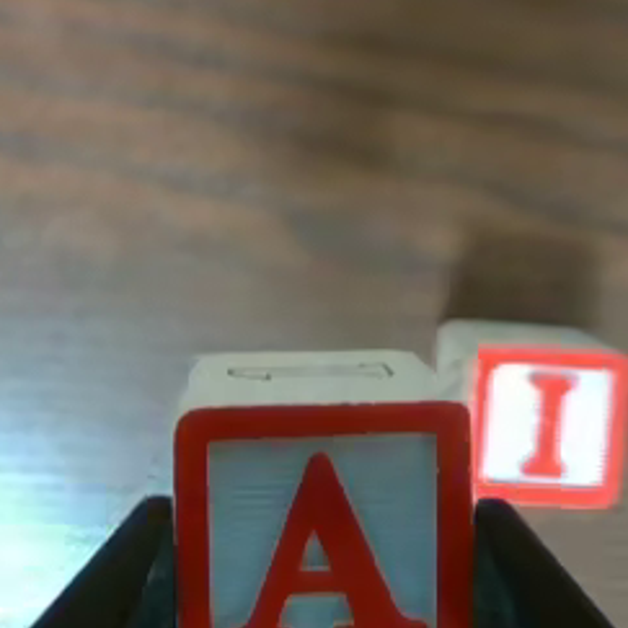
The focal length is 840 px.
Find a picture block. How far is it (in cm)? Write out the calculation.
Position in the image: (321, 479)
Endpoints: (176, 528), (470, 520)
Size in pixels = sqrt((470 - 176)^2 + (528 - 520)^2) = 294 px
Physical size: about 2.8 cm
Distance from the camera = focal length * physical size / size in pixels = 840 * 2.8 / 294 = 8.0 cm
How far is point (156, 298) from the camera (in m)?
0.178
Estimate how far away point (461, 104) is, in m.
0.181
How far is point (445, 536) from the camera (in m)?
0.081
